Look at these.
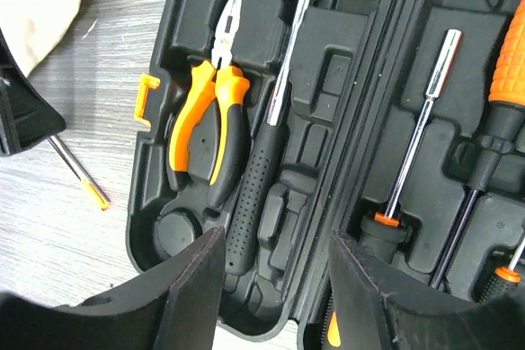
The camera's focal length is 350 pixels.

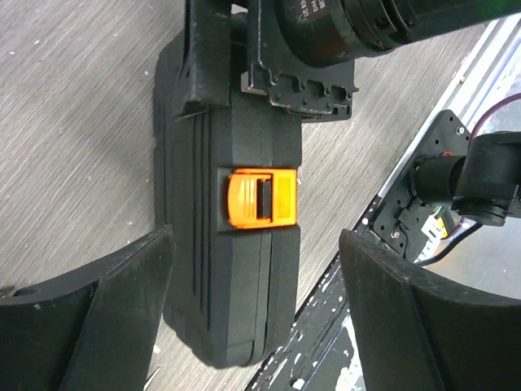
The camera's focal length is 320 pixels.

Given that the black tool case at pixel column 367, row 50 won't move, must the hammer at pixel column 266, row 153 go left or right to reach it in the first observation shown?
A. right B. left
A
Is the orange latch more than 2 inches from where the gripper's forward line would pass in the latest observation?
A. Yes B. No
B
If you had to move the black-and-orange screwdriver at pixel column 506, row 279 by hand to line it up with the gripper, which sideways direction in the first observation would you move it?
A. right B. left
B
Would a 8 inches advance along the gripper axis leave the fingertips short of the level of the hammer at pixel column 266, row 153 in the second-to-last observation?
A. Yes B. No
B
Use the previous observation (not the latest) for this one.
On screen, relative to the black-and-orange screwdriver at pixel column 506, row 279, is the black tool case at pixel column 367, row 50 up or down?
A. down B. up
B
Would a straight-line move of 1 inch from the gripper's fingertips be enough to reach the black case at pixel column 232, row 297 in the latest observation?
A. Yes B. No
B
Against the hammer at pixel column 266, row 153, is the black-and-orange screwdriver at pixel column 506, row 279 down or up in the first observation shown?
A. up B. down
B
